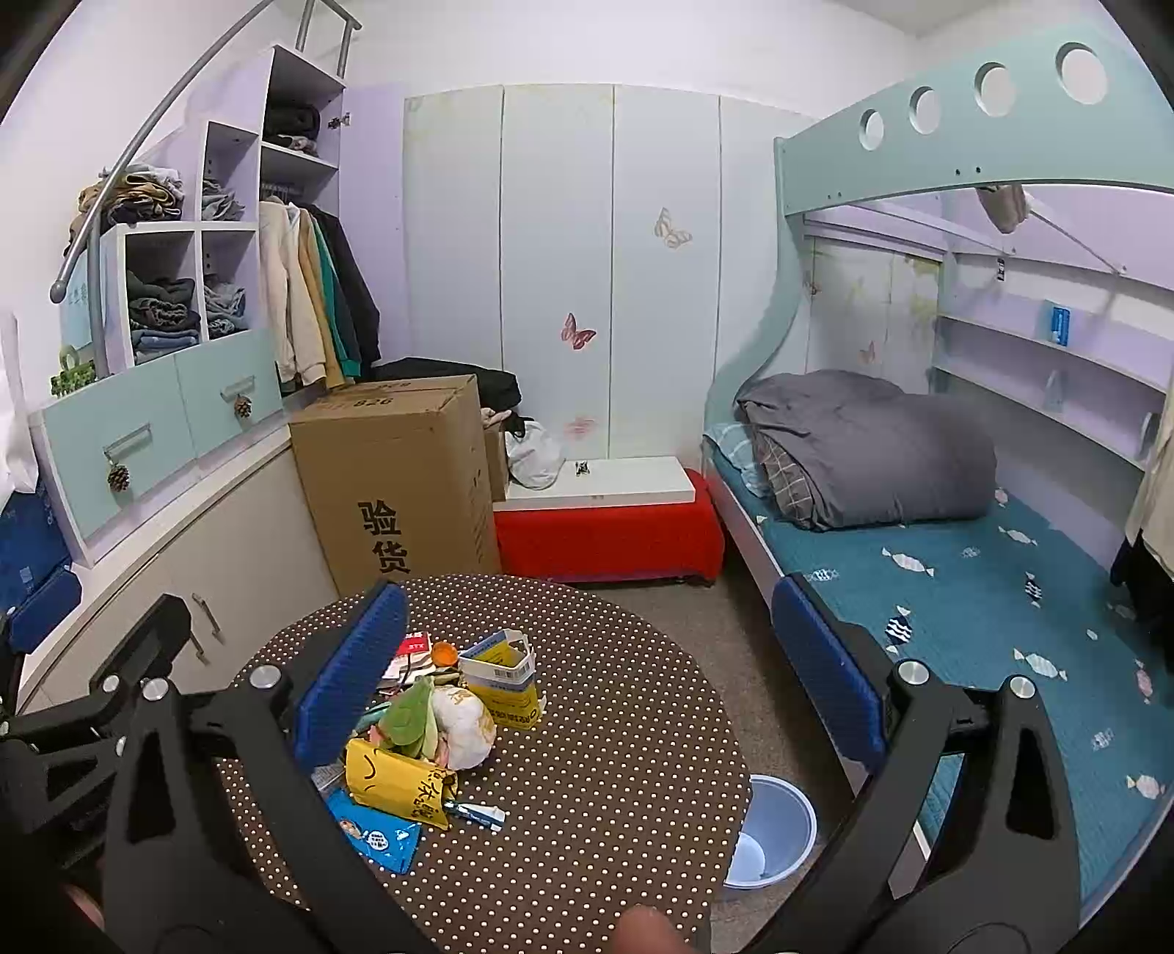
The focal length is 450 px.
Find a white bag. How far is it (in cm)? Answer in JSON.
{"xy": [536, 455], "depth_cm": 152.7}
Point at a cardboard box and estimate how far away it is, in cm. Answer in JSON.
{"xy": [495, 439], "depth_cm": 143.1}
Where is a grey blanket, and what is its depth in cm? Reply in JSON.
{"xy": [882, 455], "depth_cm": 111.1}
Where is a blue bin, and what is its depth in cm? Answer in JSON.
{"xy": [776, 820], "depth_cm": 63.4}
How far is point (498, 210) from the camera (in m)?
1.427
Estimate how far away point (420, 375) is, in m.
1.433
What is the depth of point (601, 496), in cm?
150.4
